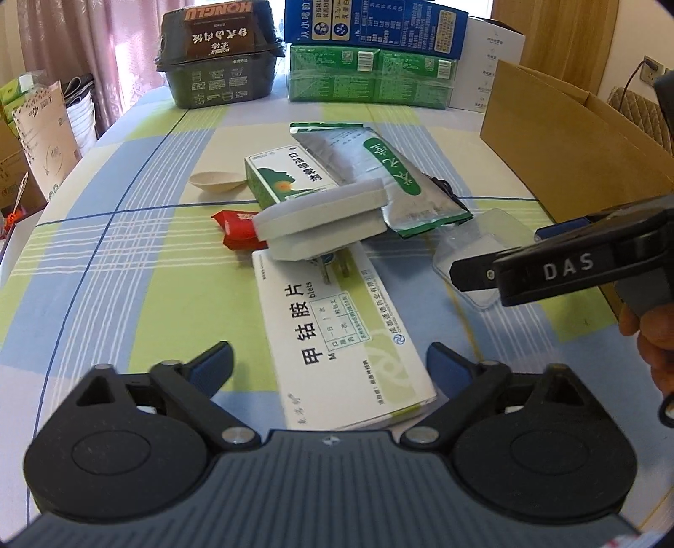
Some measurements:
green-white medicine box position in the image: 287,177
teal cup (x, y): Can't see any teal cup
the wooden spoon distance to camera: 265 mm
the long white medicine box camera depth: 159 mm
